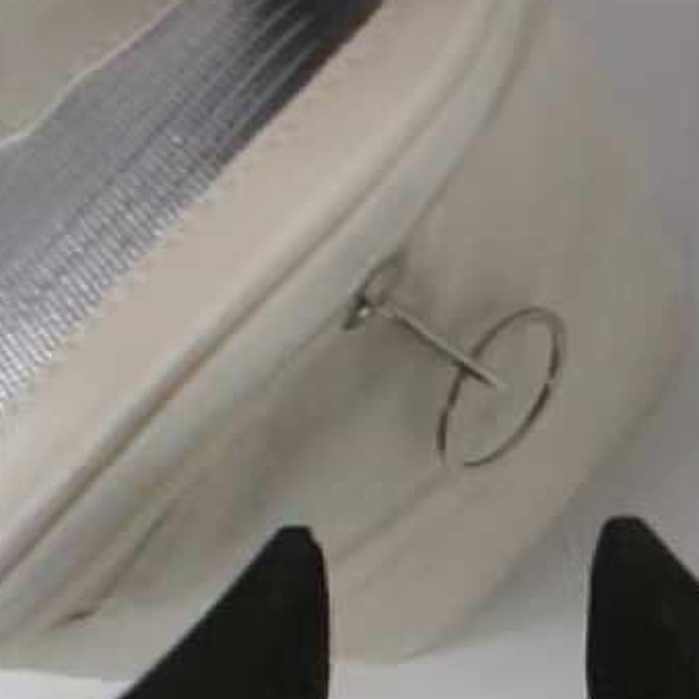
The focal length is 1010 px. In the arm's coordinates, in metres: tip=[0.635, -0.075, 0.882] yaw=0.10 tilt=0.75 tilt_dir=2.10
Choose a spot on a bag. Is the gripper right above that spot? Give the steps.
Bag: at (254, 236)
Going straight down, the gripper lands at: (643, 624)
Offset right in the picture ≈ -0.022 m
Offset up in the picture ≈ 0.045 m
Picture right, in the arm's axes = (cos(yaw), sin(yaw)) = (cos(0.10), sin(0.10)) = (0.995, 0.100)
Picture up, in the arm's axes = (-sin(yaw), cos(yaw)) = (-0.100, 0.995)
Move = offset right · picture right + offset up · picture up = -0.022 · (0.995, 0.100) + 0.045 · (-0.100, 0.995) = (-0.026, 0.043) m
Target = tip + move = (0.635, -0.075) + (-0.026, 0.043) = (0.609, -0.032) m
Distance to move = √((-0.026)² + 0.043²) = 0.050 m
Lined up (within 0.02 m)? 0.050 ≥ 0.02, so no
